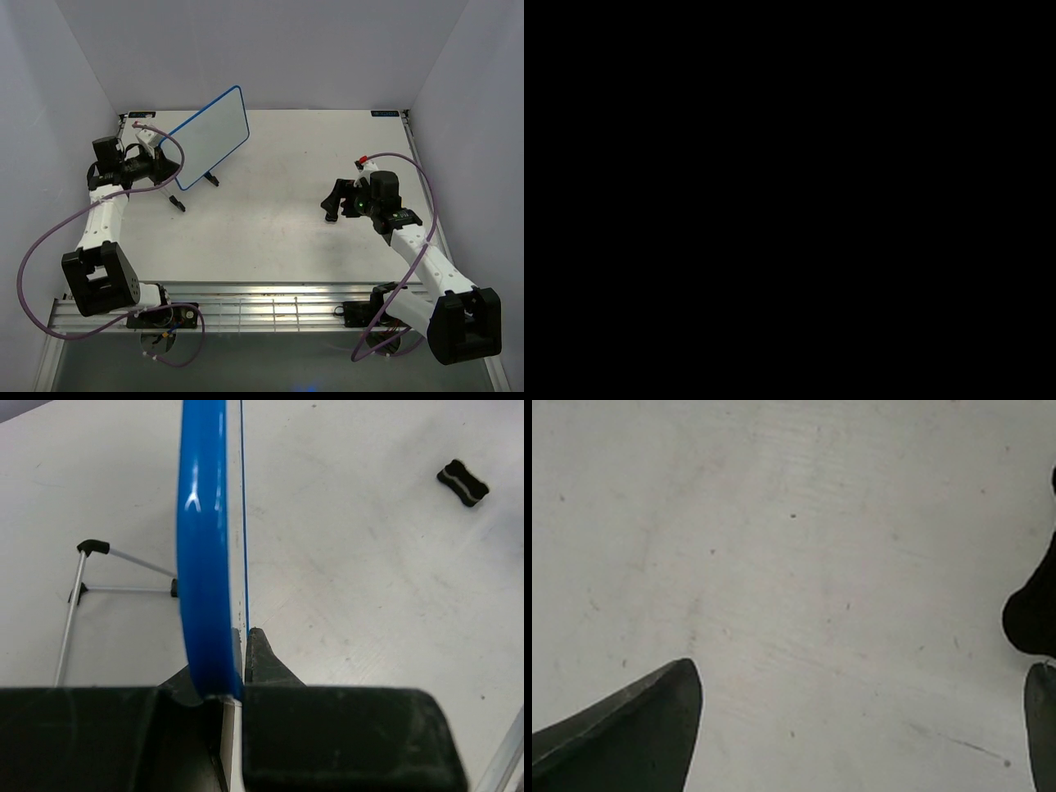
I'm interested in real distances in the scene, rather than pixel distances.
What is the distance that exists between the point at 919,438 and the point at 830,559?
0.060 m

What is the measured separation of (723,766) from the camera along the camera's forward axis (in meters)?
0.311

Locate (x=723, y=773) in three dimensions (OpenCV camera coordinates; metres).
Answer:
(-0.030, 0.077, 0.311)

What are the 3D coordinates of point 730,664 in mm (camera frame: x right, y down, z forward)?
(-26, 30, 309)

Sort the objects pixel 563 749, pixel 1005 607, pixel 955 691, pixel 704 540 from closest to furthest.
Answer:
pixel 563 749 < pixel 1005 607 < pixel 955 691 < pixel 704 540

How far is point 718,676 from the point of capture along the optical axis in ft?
1.024

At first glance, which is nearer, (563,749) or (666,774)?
(563,749)

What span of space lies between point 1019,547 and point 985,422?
48mm

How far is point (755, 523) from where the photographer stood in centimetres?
30.2

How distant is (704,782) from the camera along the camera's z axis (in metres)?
0.316

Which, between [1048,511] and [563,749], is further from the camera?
[1048,511]

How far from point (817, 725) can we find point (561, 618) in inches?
5.99

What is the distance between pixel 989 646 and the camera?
0.247 m

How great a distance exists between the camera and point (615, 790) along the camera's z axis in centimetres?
10.8

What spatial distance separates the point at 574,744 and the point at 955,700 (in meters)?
0.179

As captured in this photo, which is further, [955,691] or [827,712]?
[827,712]

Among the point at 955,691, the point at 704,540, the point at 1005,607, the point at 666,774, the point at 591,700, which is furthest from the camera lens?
the point at 591,700

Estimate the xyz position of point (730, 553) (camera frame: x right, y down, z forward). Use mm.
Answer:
(-26, -18, 309)

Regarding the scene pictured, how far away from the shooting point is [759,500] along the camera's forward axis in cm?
30.1

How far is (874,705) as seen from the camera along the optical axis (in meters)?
0.272

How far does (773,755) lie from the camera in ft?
0.973

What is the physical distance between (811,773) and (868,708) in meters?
0.038

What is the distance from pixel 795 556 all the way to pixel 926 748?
0.095 m
